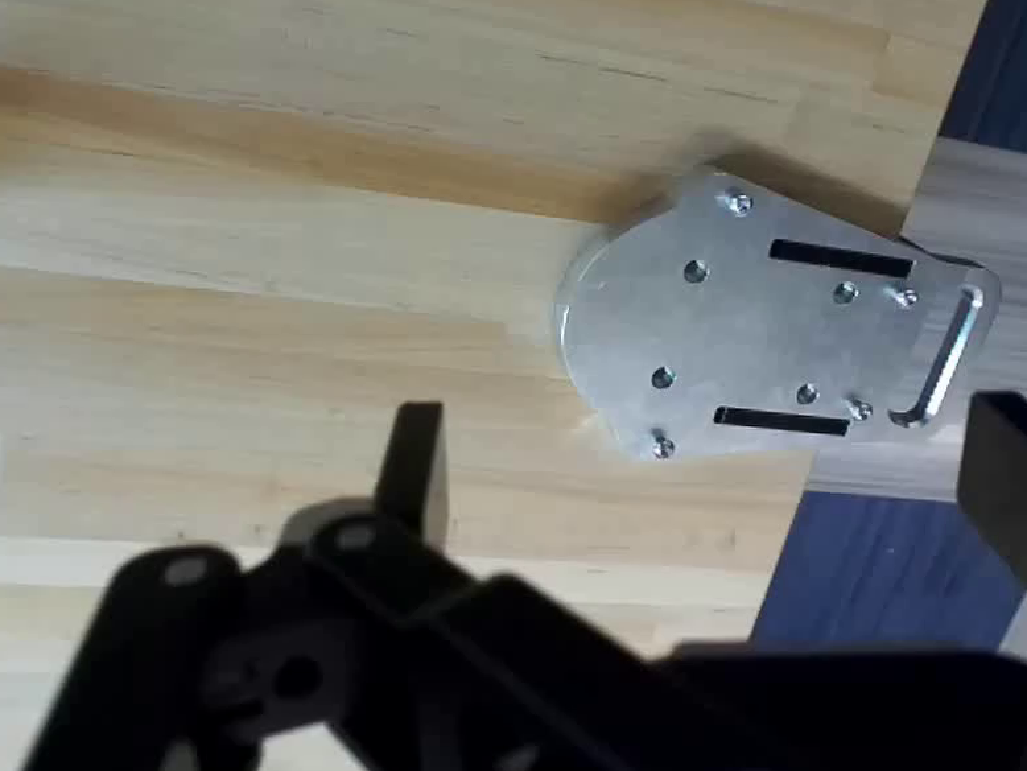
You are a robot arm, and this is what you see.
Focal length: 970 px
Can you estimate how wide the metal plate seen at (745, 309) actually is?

16.5 centimetres.

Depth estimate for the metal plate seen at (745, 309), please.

58.3 centimetres.

